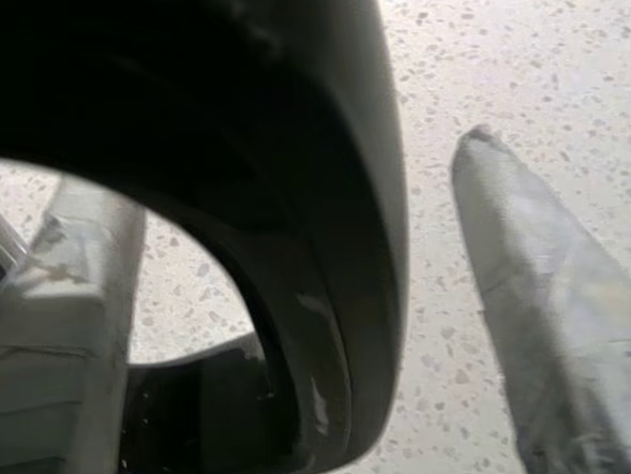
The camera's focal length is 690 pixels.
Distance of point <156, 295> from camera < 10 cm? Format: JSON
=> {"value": false}
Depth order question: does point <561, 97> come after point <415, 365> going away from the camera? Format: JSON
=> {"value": true}
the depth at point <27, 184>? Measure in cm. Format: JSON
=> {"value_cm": 27.5}
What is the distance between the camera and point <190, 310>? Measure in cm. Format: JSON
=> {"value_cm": 24.5}
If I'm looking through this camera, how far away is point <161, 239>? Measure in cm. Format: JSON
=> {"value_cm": 25.9}
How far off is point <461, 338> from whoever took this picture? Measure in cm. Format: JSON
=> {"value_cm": 23.9}
